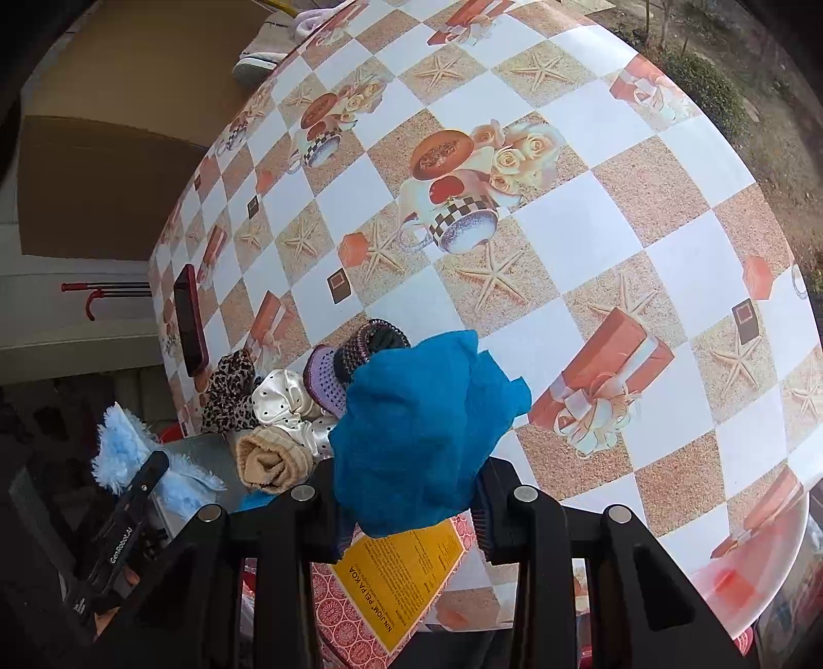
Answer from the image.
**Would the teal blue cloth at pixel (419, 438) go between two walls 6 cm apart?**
Yep.

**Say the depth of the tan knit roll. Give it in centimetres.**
19.7 cm.

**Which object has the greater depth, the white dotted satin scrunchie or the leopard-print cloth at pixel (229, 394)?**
The leopard-print cloth.

